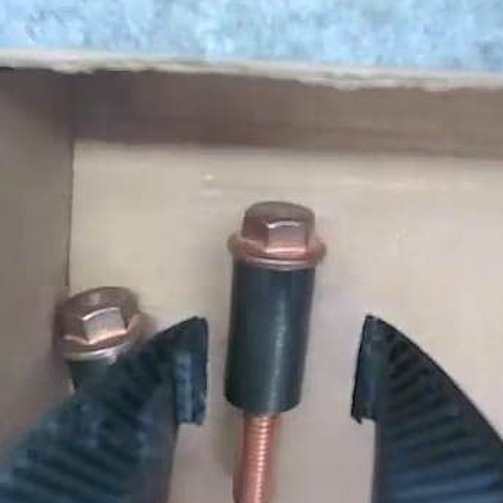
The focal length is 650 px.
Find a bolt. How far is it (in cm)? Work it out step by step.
Location: (276, 249)
Edge pixels: (227, 356), (304, 358)
Span in the image = √((304 - 227)² + (358 - 356)²) = 77 px
Actual span ≈ 1.5 cm
Distance from the camera = focal length × actual span / span in the image = 650 × 1.5 / 77 = 12.7 cm
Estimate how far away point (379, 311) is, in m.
0.153
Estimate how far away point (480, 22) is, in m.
0.136
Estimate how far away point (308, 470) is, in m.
0.165
